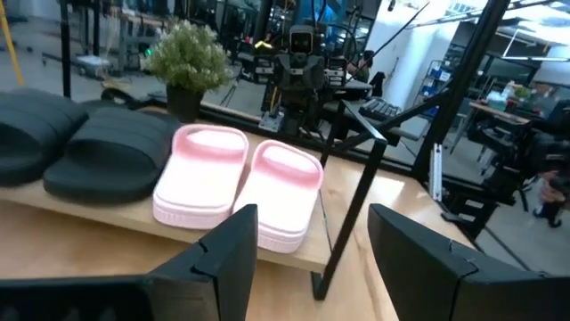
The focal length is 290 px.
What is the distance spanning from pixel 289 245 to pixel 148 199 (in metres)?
0.158

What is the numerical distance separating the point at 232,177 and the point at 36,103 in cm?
22.2

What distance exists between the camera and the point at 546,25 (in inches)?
155.35

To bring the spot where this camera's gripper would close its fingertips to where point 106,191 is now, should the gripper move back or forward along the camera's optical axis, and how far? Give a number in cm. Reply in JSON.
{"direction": "forward", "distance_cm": 16.3}

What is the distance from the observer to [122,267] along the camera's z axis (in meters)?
0.277

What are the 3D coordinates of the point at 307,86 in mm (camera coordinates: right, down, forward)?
(39, -151, 557)

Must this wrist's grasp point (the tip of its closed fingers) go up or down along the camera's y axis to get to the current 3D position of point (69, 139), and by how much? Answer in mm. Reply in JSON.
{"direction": "up", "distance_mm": 46}

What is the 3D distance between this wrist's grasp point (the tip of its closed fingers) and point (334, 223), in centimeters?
36.3

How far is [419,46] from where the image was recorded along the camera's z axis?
4.014 metres

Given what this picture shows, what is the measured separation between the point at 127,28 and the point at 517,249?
4735mm

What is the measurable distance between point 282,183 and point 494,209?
0.716m

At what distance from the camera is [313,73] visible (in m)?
0.551

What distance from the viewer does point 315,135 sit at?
821mm

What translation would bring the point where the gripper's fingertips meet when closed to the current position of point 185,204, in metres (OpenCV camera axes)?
(-0.105, 0.018, 0.158)

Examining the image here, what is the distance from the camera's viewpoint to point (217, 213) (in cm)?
28.1

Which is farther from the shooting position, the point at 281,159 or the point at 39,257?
the point at 281,159

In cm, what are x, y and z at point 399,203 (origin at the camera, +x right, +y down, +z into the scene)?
(23.4, 8.2, 60.1)

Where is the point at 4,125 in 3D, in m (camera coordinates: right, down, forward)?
(-0.271, -0.037, 0.274)

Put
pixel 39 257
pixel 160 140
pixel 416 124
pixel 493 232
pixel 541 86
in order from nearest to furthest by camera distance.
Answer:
pixel 39 257 < pixel 160 140 < pixel 416 124 < pixel 493 232 < pixel 541 86

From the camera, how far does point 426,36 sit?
12.987ft

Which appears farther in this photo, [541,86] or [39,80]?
[541,86]

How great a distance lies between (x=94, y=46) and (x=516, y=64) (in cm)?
582.9

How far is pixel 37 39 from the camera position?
3.670 meters

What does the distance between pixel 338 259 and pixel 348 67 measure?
1.462 feet

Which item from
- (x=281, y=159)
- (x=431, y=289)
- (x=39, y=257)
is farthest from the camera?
(x=281, y=159)

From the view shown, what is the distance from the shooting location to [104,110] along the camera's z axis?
329mm

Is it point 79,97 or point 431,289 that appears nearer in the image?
point 431,289
